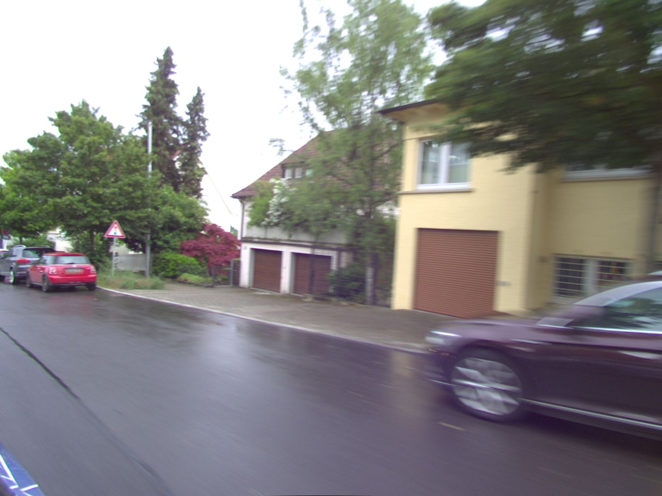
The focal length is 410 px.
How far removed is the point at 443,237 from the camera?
11.3 meters

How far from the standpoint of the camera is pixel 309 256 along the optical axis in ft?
58.1

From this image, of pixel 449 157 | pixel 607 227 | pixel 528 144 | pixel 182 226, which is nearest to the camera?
pixel 528 144

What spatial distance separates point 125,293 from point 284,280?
21.0ft

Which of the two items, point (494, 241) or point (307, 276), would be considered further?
point (307, 276)

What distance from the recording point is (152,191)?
67.9 ft

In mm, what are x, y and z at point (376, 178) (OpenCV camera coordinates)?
(1586, -2377, 14515)

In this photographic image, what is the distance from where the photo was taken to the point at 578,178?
9.88 meters

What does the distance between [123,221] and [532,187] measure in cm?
1778

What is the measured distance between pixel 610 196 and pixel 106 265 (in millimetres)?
18579

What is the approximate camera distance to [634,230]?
9153 millimetres

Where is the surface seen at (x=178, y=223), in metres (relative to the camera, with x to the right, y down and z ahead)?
(-8.67, -1.33, 23.34)

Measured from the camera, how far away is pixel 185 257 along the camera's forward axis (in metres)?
21.9

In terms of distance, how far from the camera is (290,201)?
47.7 ft

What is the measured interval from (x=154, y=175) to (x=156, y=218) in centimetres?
365

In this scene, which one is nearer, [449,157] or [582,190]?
[582,190]

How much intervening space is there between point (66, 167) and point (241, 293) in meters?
9.35

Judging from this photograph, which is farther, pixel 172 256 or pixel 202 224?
pixel 202 224

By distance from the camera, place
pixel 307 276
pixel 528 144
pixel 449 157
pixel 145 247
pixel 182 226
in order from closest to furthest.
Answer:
pixel 528 144
pixel 449 157
pixel 307 276
pixel 182 226
pixel 145 247

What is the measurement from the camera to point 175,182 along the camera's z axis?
2613 centimetres

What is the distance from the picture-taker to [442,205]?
11263mm

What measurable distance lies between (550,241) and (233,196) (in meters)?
24.1

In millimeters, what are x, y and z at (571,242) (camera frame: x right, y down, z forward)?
(5758, -123, 10003)
